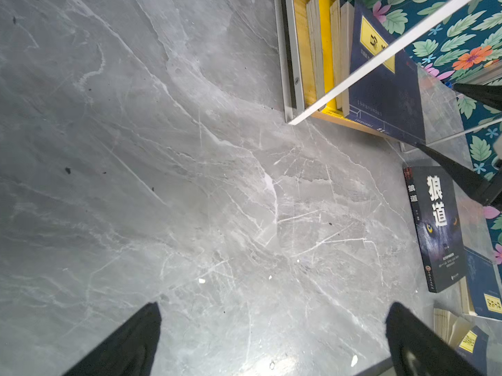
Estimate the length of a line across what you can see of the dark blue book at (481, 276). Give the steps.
Real size ≈ 13.2 cm
Edge pixels: (479, 254), (485, 317)
Size in pixels = √((485 − 479)² + (317 − 254)²) = 63 px
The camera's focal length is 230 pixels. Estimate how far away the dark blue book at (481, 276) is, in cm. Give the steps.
Depth = focal length × real size / size in pixels = 230 × 13.2 / 63 = 48.2 cm
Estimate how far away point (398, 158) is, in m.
0.437
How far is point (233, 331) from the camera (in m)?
0.204
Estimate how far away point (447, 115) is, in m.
0.641
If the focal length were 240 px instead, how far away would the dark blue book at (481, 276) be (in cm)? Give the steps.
Depth = focal length × real size / size in pixels = 240 × 13.2 / 63 = 50.3 cm
